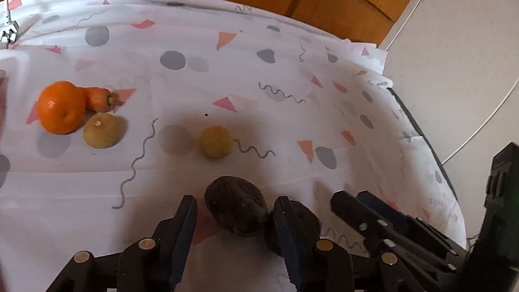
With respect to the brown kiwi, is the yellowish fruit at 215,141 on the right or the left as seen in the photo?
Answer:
right
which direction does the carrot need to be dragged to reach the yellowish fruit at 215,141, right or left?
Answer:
right
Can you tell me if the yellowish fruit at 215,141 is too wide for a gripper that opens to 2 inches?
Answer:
no
